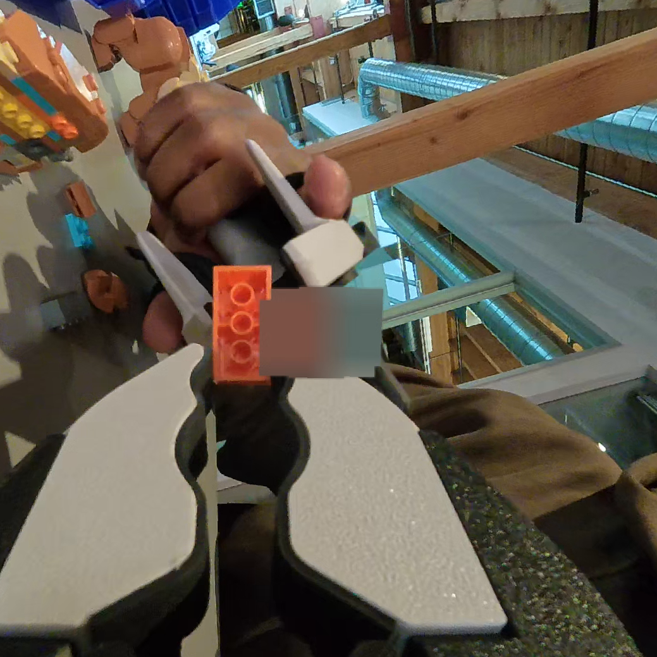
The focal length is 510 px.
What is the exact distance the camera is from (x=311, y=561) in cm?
6.8

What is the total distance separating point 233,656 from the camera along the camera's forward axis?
0.888 ft

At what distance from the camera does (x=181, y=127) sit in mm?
220

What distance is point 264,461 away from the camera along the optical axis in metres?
0.416

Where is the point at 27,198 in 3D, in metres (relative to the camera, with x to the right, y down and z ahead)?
(-0.127, -0.054, 0.201)

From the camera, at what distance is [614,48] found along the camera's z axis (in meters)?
1.884

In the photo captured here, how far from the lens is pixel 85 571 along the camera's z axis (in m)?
0.062

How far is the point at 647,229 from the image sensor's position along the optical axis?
3.641m

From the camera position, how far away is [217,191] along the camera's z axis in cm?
21.6

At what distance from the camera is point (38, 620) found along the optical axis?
0.055 m

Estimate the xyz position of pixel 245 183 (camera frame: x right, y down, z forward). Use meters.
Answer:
(-0.037, -0.059, 0.218)
